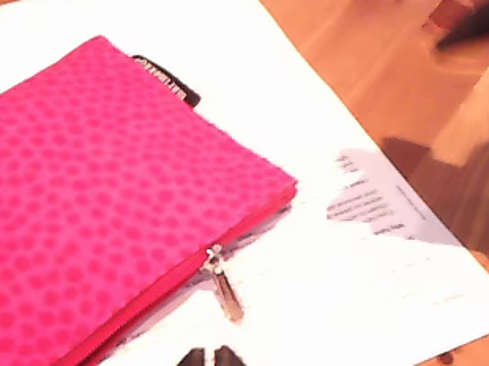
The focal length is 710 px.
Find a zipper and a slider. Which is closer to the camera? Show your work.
Zipper: at (98, 341), depth ≈ 26.9 cm
Slider: at (216, 254), depth ≈ 29.6 cm
Comparison: 26.9 < 29.6
Closer to the camera: zipper
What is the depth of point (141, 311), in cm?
29.0
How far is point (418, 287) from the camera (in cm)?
31.0
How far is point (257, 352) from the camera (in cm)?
28.9
